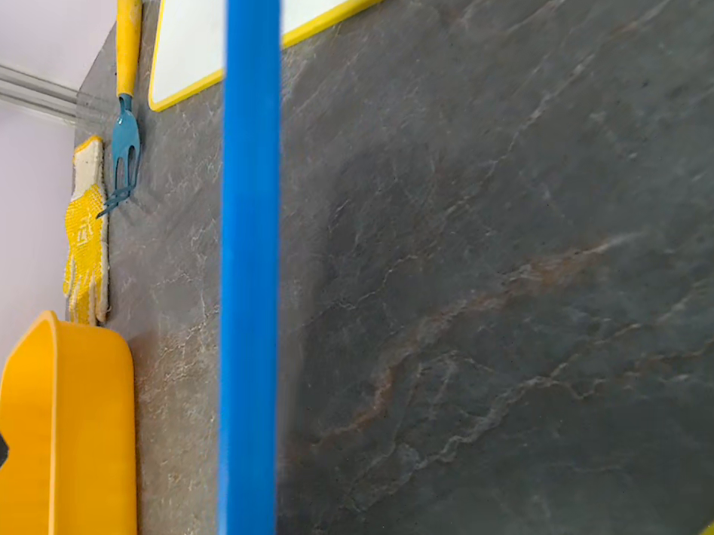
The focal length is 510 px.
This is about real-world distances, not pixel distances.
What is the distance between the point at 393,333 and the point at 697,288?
0.095 metres

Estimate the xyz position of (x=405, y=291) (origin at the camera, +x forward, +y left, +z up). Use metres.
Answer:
(0.214, -0.017, -0.009)

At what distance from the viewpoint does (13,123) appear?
58.8 centimetres

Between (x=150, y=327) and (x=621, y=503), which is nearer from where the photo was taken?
(x=621, y=503)

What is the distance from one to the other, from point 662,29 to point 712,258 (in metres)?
0.062

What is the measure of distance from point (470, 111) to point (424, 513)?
0.457 feet

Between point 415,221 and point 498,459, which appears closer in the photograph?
point 498,459

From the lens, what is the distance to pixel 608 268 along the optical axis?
0.552 feet

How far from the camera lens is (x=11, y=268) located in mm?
555

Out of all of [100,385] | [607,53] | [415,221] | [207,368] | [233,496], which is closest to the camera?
[233,496]

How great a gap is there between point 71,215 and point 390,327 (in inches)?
18.82

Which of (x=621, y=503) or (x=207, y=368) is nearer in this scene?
(x=621, y=503)

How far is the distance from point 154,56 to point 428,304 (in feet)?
1.233

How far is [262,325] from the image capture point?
58 mm

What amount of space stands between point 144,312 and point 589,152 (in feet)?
1.068

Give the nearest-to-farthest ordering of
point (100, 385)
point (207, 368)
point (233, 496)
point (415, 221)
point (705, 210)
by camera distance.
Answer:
point (233, 496) < point (705, 210) < point (415, 221) < point (207, 368) < point (100, 385)

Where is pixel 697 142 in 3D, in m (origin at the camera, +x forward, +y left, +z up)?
(0.160, -0.085, 0.030)

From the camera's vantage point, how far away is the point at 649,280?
16.1 centimetres

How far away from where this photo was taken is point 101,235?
0.474 m

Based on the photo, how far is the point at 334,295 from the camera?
241mm

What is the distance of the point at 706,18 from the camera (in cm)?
16.3

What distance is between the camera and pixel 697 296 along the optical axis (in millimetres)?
154

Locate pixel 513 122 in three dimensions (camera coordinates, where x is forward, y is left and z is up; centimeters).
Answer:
(19.5, -5.0, 4.6)
